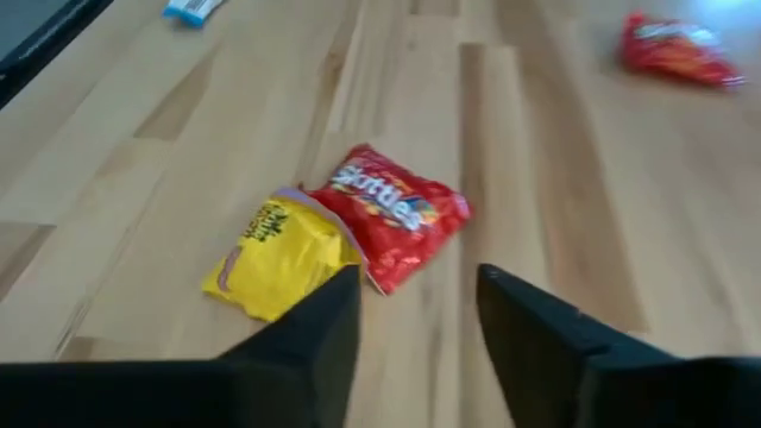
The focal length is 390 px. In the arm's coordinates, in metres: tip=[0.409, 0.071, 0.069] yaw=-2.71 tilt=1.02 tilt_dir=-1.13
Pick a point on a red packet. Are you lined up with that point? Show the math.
Red packet: pixel (672, 48)
Where the gripper would land if lowered vertically: (414, 362)
Offset right in the picture ~ 0.194 m
Offset up in the picture ~ 0.217 m
Picture right, in the arm's axes = (cos(yaw), sin(yaw)) = (cos(-2.71), sin(-2.71)) = (-0.908, -0.418)
Picture up, in the arm's axes = (-sin(yaw), cos(yaw)) = (0.418, -0.908)
Move = offset right * picture right + offset up * picture up = 0.194 * (-0.908, -0.418) + 0.217 * (0.418, -0.908) = (-0.085, -0.278) m
Goal = tip + move = (0.409, 0.071) + (-0.085, -0.278) = (0.324, -0.207) m
Distance to move = sqrt((-0.085)**2 + (-0.278)**2) = 0.291 m
Lined up (within 0.02 m)? 0.291 >= 0.02, so no
